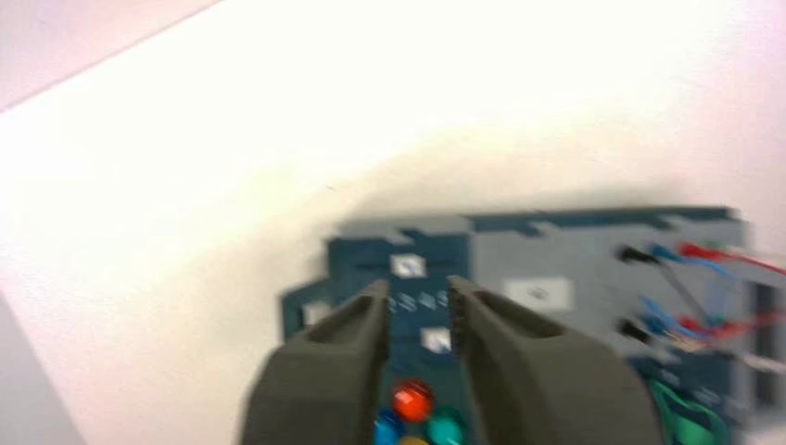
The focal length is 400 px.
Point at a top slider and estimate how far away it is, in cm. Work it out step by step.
Pixel: (407, 266)
Endpoints: (390, 266), (425, 266)
Size in the image = 425 − 390 = 35 px
Physical size ≈ 2.6 cm
Depth = focal length × physical size ÷ size in the image = 400 × 2.6 ÷ 35 = 29.7 cm
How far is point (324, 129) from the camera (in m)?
0.385
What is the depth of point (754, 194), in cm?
38.7
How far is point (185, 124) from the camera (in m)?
0.387
